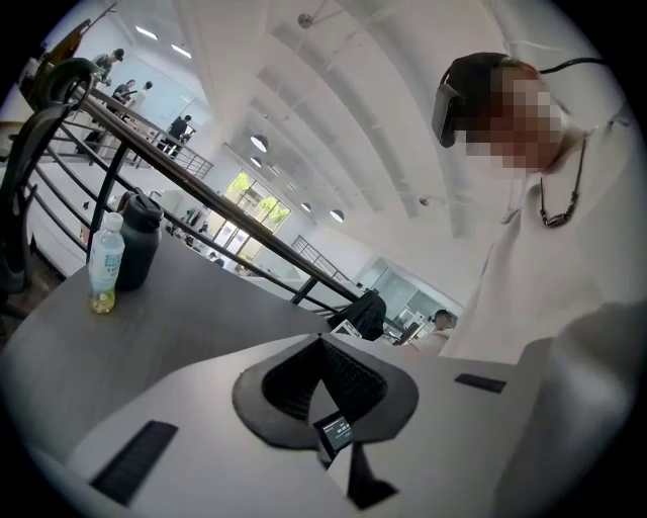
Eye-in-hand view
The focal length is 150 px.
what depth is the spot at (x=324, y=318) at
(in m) 1.119 m
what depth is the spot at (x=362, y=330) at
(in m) 1.148 m
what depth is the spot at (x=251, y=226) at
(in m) 0.744 m
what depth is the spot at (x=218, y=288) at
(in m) 0.531 m
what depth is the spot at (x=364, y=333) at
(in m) 1.184 m
